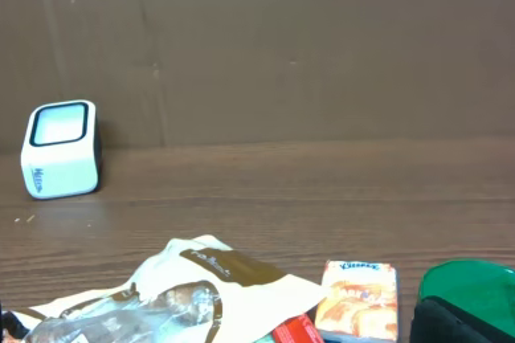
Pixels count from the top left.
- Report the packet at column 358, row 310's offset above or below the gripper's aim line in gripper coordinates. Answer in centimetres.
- Down by 14.5cm.
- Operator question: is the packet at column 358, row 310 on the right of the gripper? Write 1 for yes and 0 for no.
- 1
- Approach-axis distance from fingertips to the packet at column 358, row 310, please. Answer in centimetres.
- About 15.2cm.
